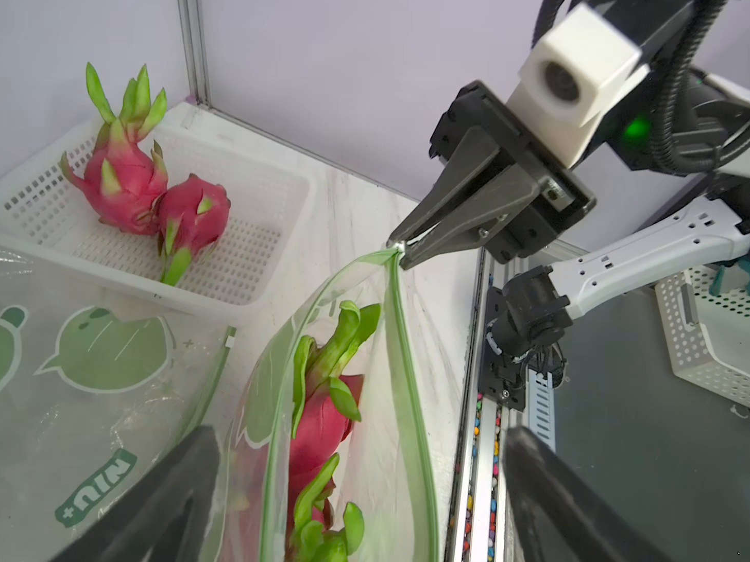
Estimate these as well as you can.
Centering the tool tip on the bag near 46,379 calls for a sideways translation of 11.5 inches to the left.
Measured from the camera, the bag near 46,379 is 12.4 inches away.
